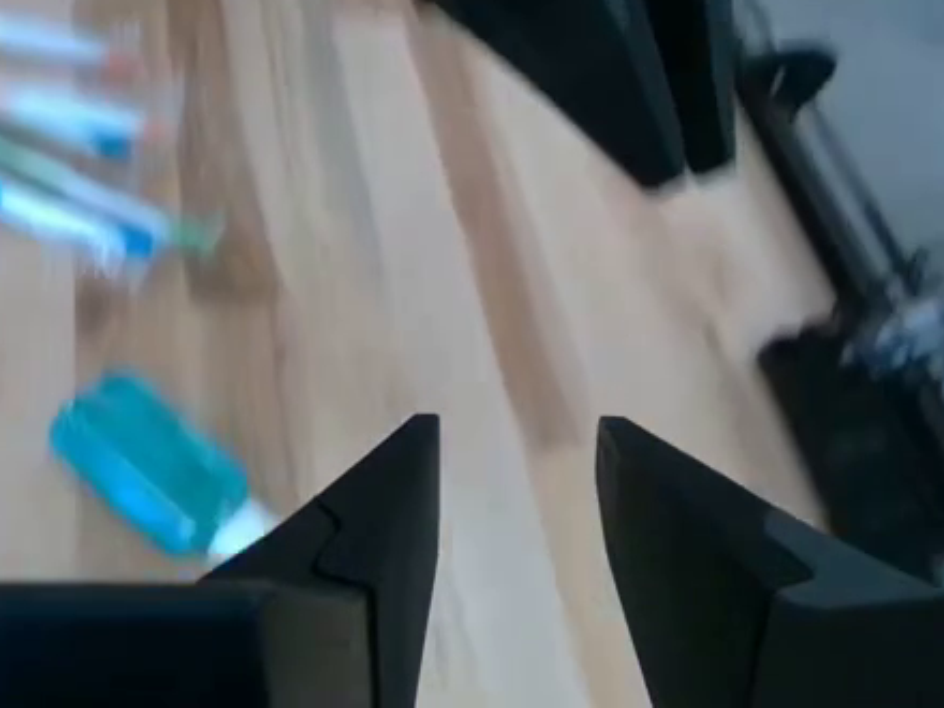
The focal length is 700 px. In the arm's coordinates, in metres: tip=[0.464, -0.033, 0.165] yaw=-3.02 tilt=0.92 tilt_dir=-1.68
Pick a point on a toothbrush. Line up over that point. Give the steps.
Toothbrush: at (116, 245)
Going straight down, the gripper lands at: (344, 606)
Gap right in the picture ≈ -0.106 m
Gap up in the picture ≈ 0.132 m
Picture right, in the arm's axes = (cos(yaw), sin(yaw)) = (cos(-3.02), sin(-3.02)) = (-0.993, -0.121)
Picture up, in the arm's axes = (-sin(yaw), cos(yaw)) = (0.121, -0.993)
Move = gap right × picture right + gap up × picture up = -0.106 × (-0.993, -0.121) + 0.132 × (0.121, -0.993) = (0.121, -0.118) m
Goal = tip + move = (0.464, -0.033) + (0.121, -0.118) = (0.585, -0.151) m
Length of the move = √(0.121² + (-0.118)²) = 0.169 m
Lined up already (within 0.02 m)? 0.169 ≥ 0.02, so no
